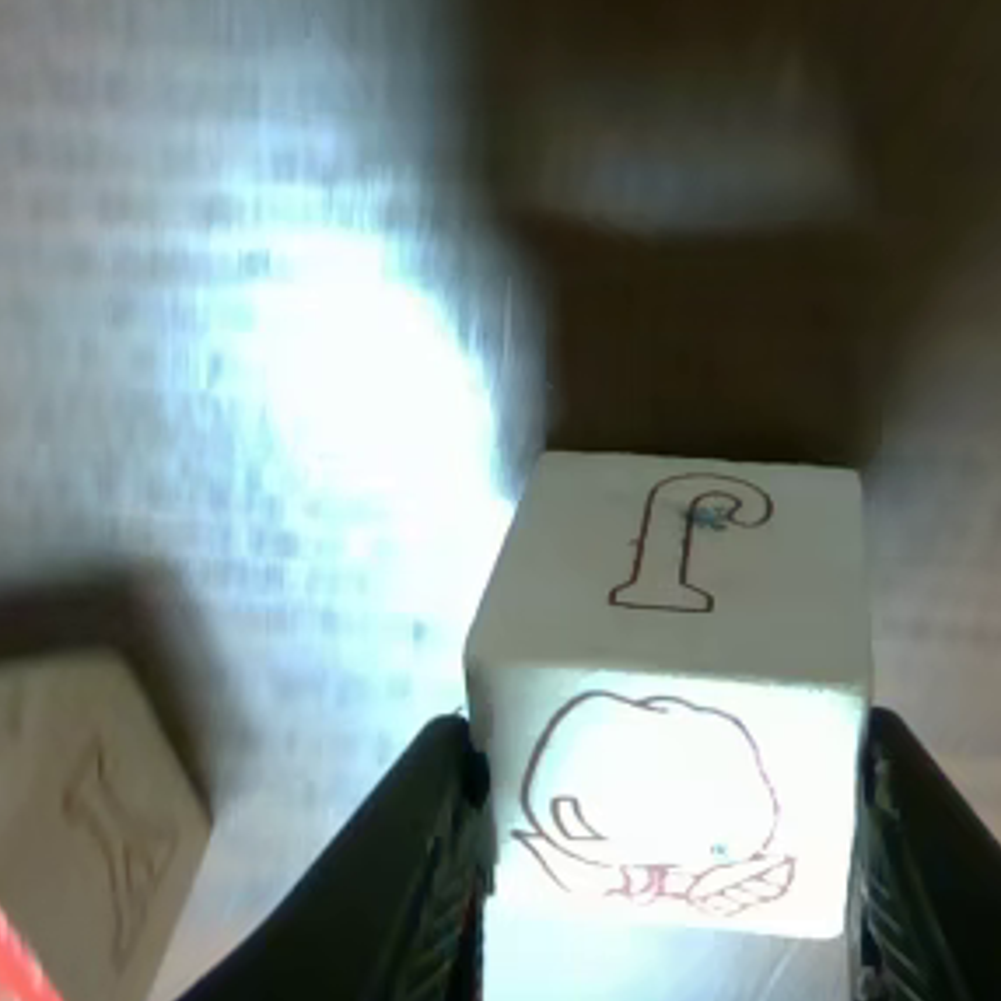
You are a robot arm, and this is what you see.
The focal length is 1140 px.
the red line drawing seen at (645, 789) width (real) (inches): 0.8
